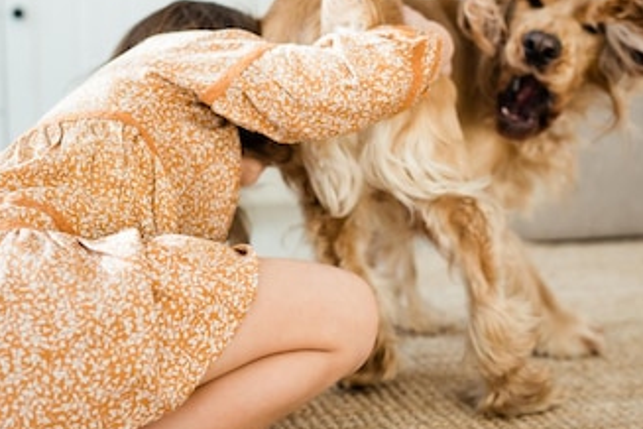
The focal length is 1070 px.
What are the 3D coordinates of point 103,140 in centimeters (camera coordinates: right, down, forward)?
(-21, -7, 104)

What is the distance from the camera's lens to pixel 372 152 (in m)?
1.32

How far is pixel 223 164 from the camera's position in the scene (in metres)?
1.15

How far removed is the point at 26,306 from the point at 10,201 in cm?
13

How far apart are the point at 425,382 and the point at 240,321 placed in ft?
2.00

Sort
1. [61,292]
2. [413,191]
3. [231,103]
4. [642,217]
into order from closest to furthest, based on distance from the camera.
[61,292], [231,103], [413,191], [642,217]

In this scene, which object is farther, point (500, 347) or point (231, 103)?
point (500, 347)

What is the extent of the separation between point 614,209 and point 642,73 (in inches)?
44.4

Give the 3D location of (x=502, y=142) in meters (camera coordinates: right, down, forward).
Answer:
(0.26, -0.10, 1.56)

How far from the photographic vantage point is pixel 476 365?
1.40m

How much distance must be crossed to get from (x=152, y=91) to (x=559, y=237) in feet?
5.58

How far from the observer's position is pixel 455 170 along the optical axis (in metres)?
1.36

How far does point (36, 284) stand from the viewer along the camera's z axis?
0.90 metres

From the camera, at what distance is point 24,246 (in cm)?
92

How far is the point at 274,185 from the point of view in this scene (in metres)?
3.18

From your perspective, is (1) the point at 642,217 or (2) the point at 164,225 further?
(1) the point at 642,217

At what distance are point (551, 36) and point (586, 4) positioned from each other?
77 millimetres

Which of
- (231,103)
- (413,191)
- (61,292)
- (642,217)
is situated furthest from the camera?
(642,217)

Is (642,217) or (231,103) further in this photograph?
(642,217)

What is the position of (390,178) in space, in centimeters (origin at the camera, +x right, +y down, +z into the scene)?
(8, -4, 132)

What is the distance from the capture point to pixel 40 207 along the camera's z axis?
3.25 feet

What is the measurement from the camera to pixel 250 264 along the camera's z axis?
1.02 metres

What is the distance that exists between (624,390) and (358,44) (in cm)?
69
